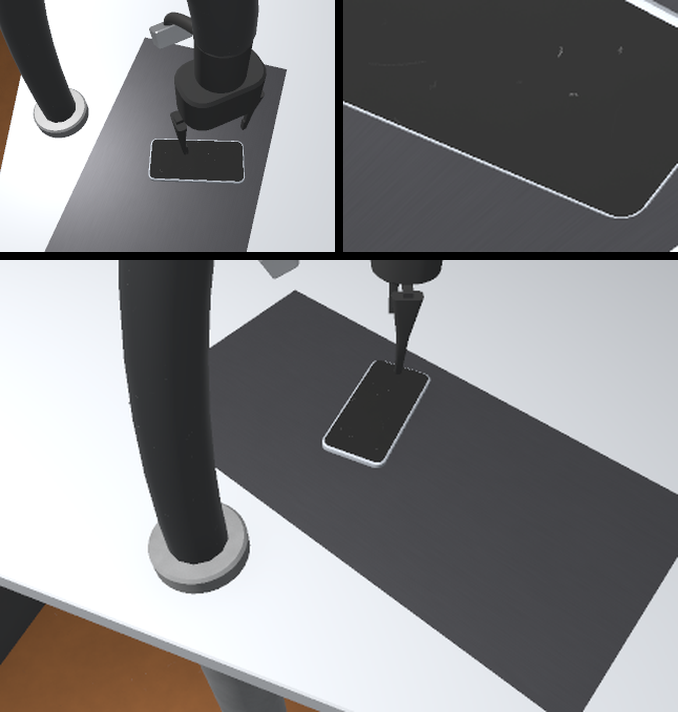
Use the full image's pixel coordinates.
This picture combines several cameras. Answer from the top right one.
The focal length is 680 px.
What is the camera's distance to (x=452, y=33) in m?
0.194

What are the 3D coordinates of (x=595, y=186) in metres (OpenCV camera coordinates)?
(0.028, 0.020, 0.222)

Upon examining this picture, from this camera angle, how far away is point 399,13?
191 mm

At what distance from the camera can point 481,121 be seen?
209mm

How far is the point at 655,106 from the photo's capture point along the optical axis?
0.678 ft

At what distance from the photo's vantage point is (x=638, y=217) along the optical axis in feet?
0.787

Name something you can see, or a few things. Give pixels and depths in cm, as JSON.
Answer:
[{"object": "phone", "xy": [464, 28], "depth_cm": 19.3}]

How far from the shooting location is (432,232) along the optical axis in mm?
243

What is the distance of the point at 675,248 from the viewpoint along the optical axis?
0.248m

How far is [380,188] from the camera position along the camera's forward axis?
23.2 cm
